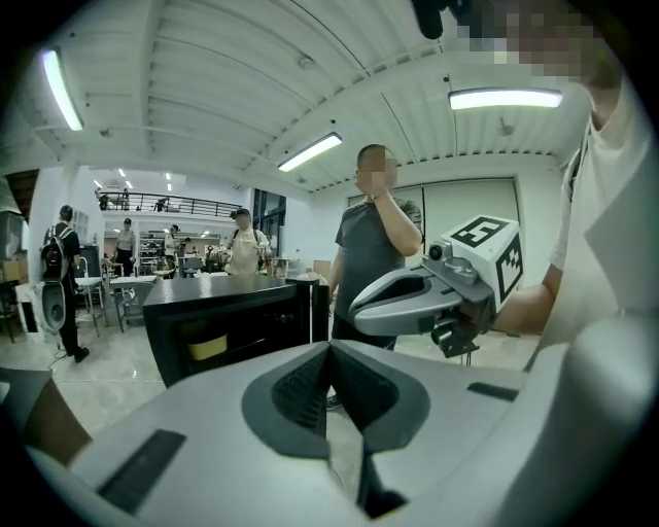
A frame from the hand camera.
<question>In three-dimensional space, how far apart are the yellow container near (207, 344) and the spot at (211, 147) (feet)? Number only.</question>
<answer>10.7</answer>
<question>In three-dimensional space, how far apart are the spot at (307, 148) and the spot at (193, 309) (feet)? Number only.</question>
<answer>7.7</answer>
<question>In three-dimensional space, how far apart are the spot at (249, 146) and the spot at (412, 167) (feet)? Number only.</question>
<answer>10.1</answer>
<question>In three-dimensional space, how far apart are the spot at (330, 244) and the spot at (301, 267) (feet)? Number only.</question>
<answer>4.0</answer>
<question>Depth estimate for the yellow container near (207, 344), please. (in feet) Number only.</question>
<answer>1.0</answer>
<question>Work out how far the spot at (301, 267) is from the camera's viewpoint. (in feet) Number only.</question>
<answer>15.4</answer>
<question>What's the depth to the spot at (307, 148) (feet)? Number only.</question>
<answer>6.1</answer>
